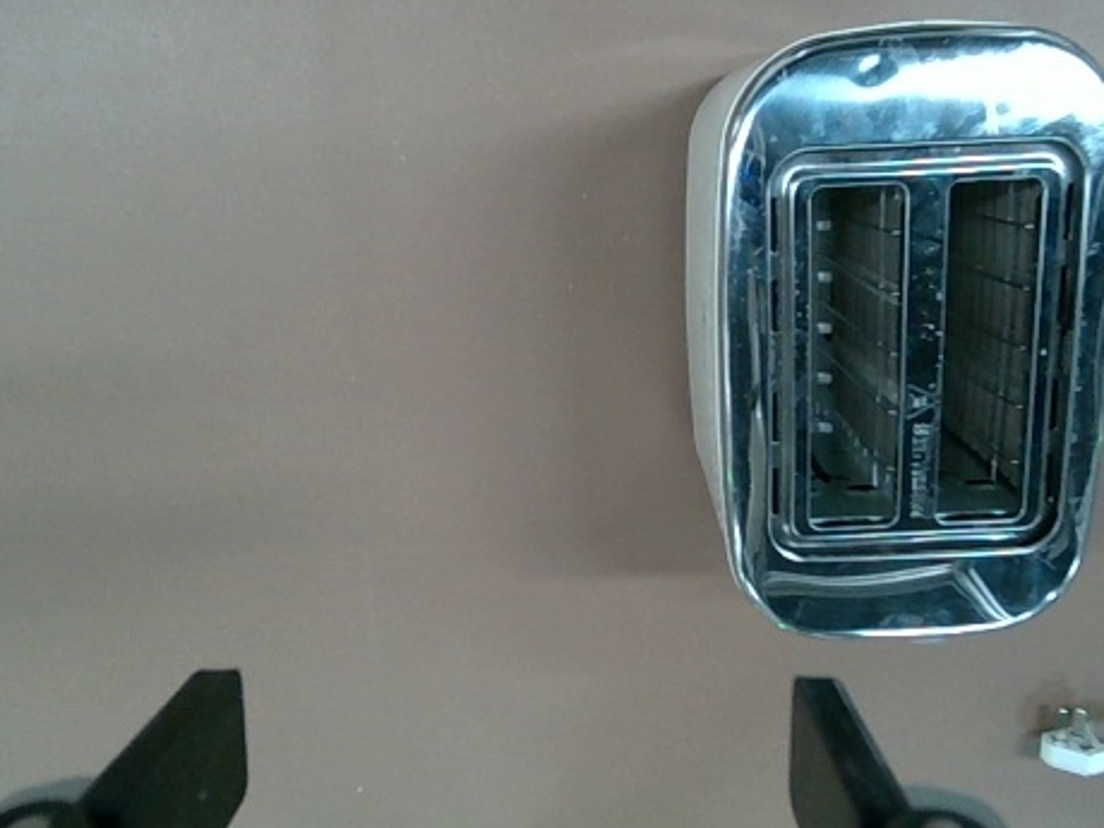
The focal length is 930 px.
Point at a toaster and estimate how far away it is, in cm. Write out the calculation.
Position in the image: (918, 332)
Edges: (903, 25), (903, 634)
Size in the image = 634 - 25 = 609 px
Actual size: about 24.6 cm
Depth = focal length * actual size / size in the image = 930 * 24.6 / 609 = 37.6 cm
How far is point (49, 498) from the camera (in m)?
0.58
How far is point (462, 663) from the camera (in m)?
0.60
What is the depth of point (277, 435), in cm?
56.6
